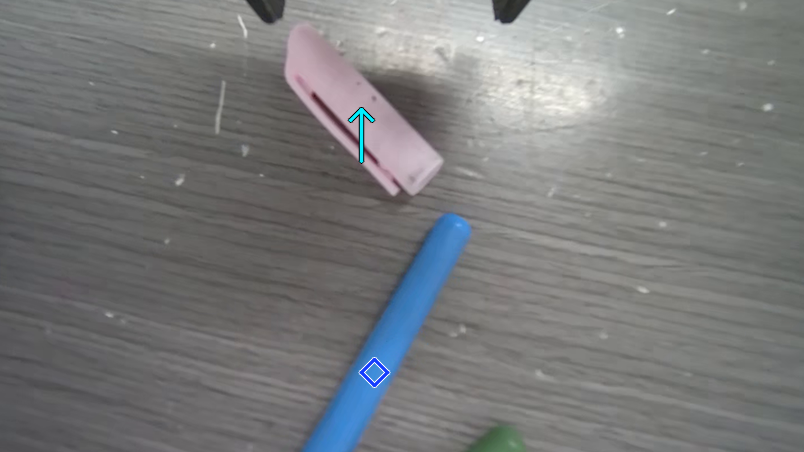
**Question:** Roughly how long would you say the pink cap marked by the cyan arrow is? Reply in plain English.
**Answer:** That's around 6.2 cm.

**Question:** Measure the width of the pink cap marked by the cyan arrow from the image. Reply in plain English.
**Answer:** It measures about 1.9 cm.

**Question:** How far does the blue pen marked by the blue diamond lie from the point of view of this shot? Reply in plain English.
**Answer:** About 10.1 cm.

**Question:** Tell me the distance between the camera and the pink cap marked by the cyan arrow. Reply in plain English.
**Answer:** Roughly 11.9 cm.

